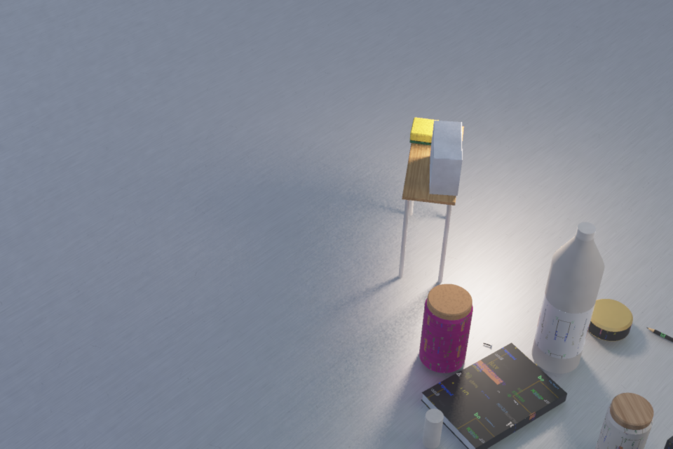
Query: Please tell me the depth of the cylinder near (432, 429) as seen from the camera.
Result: ~1.7 meters.
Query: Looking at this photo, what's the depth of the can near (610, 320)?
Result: ~1.9 meters.
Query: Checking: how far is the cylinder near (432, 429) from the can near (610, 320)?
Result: ~0.4 meters.
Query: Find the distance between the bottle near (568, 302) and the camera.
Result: ~1.8 meters.
